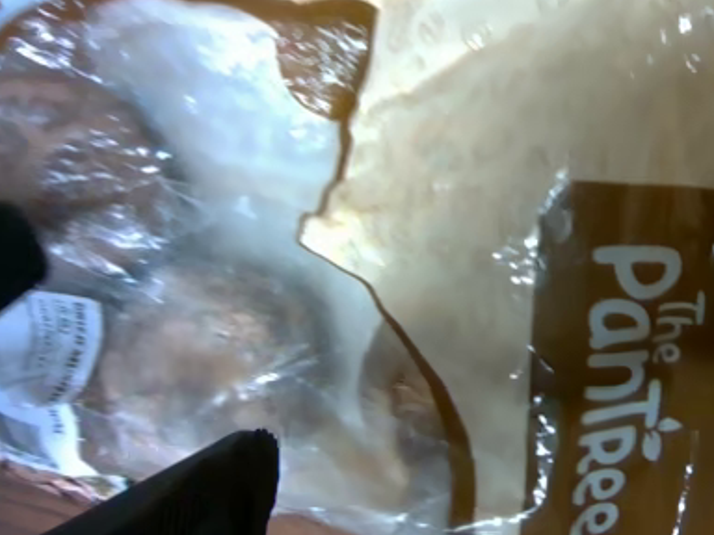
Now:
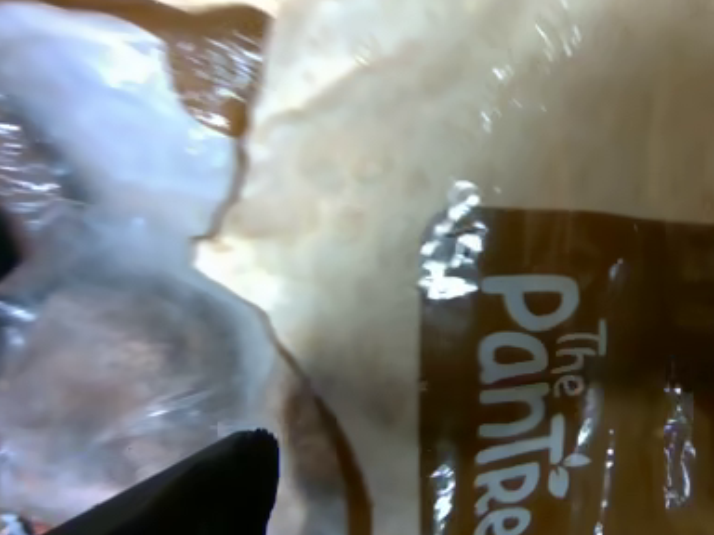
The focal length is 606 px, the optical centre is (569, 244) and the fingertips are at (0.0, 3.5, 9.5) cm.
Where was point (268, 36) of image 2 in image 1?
[374, 25]
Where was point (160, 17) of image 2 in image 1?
[270, 8]
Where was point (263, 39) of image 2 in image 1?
[369, 28]
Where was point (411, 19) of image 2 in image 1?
[523, 7]
